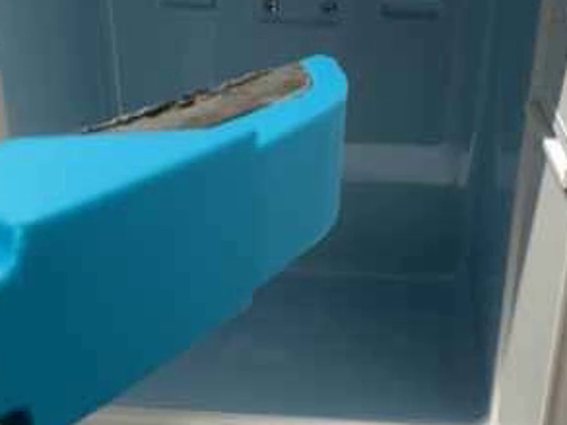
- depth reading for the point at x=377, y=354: 41.2 cm
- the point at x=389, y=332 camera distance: 42.4 cm
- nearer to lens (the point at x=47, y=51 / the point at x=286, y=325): The point at x=47, y=51
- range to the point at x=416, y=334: 42.2 cm
